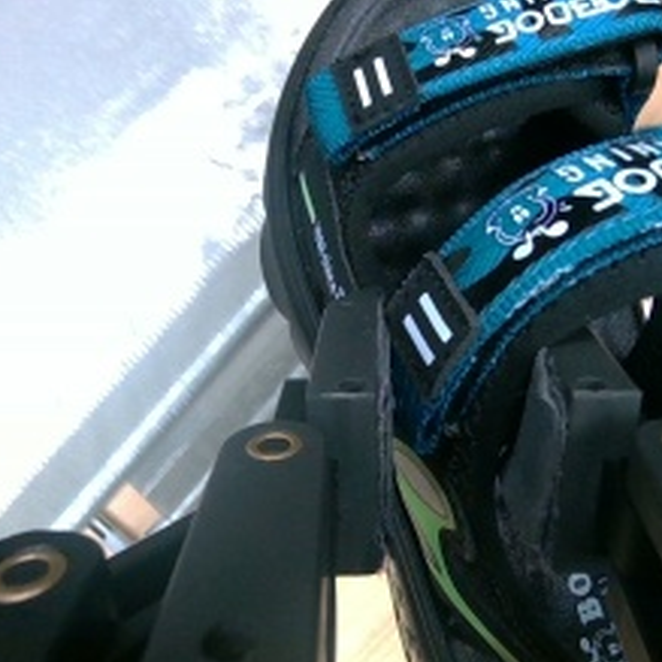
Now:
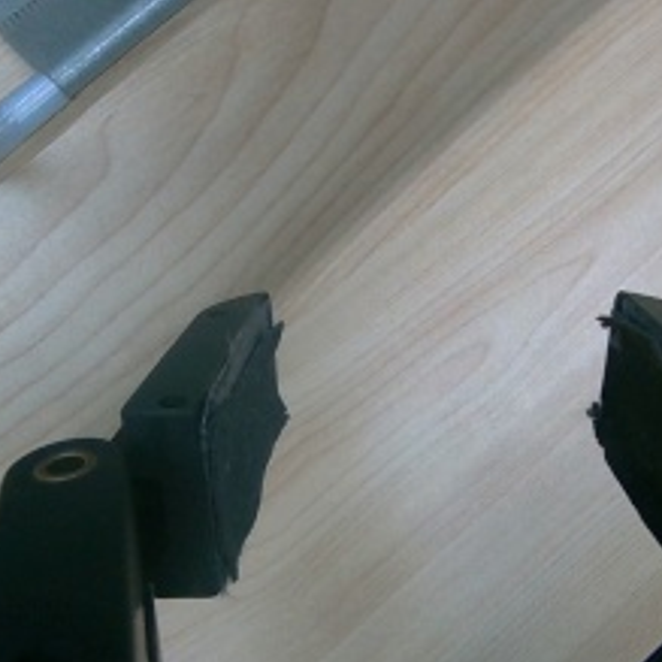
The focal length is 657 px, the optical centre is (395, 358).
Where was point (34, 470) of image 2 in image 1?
on the gripper
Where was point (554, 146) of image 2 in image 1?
hidden
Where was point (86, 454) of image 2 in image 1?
on the gripper
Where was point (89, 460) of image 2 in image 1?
on the gripper
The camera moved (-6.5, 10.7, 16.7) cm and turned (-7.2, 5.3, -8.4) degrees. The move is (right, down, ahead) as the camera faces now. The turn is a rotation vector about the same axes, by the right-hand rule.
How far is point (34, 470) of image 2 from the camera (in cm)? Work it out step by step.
In image 1: it moves with the camera, so can't triangulate
Depth ≈ 7.3 cm
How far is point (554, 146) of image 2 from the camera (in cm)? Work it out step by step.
In image 1: hidden, so can't triangulate
Depth ≈ 22.4 cm
